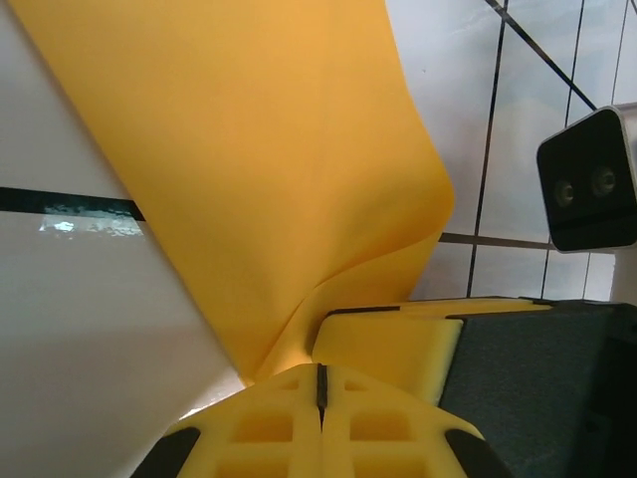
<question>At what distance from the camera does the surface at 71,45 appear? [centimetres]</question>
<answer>about 6.8 centimetres</answer>
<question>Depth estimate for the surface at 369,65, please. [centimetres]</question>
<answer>about 11.9 centimetres</answer>
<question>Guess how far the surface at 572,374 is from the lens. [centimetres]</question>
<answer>about 9.0 centimetres</answer>
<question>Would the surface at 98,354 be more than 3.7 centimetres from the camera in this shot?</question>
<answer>yes</answer>
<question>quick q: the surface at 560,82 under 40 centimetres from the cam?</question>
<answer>yes</answer>
